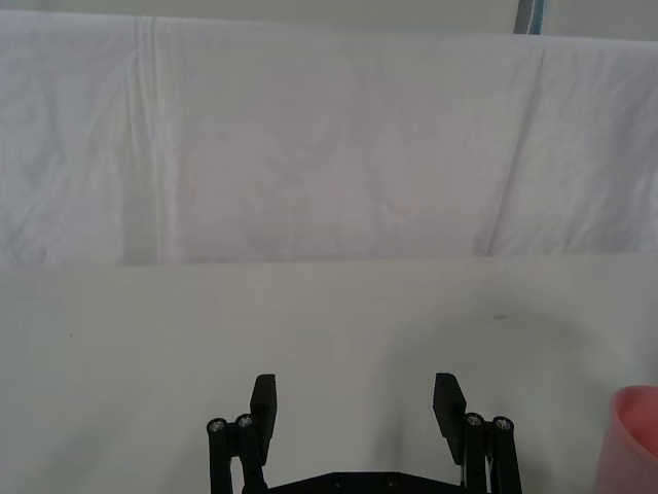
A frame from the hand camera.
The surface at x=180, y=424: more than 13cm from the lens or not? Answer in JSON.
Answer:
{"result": true}
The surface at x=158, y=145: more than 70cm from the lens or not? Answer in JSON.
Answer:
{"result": false}
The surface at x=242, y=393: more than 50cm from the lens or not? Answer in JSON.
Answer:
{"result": false}
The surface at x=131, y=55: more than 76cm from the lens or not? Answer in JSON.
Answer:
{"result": false}
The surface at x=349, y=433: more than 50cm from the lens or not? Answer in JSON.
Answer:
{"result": false}
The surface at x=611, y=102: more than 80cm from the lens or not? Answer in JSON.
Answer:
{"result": false}
